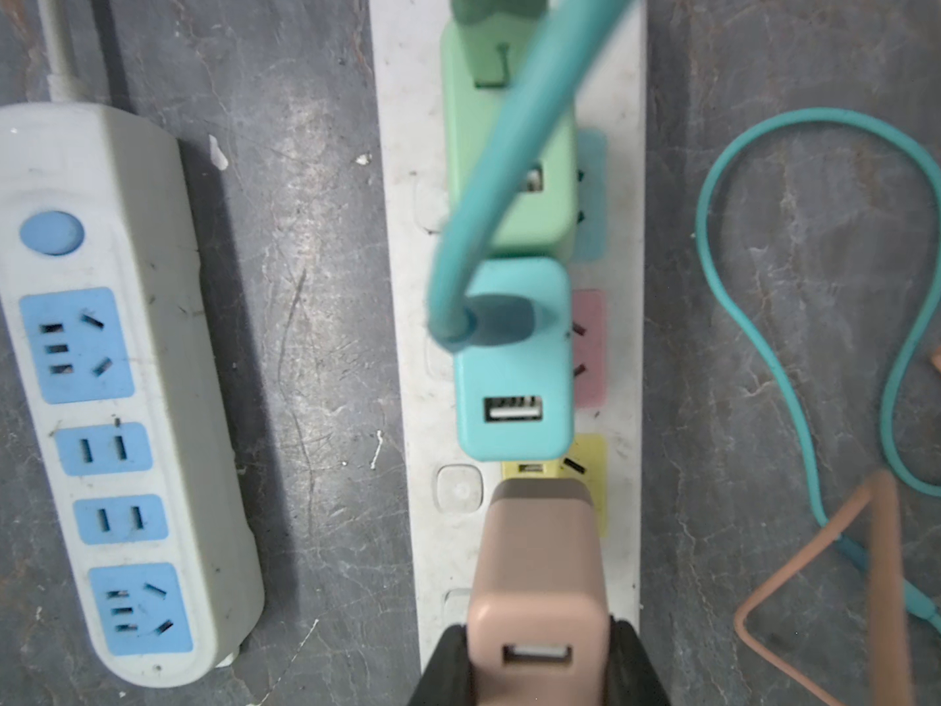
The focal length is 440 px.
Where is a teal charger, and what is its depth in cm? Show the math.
Position in the image: (515, 380)
Edges: (454, 360), (571, 357)
Apparent span = √((571 − 454)² + (360 − 357)²) = 117 px
True span ≈ 2.4 cm
Depth = focal length × true span / apparent span = 440 × 2.4 / 117 = 9.0 cm
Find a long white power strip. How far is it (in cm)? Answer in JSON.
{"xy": [76, 174], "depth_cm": 13.6}
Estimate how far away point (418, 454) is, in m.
0.145
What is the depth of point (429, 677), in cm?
7.1
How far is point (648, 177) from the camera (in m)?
0.156
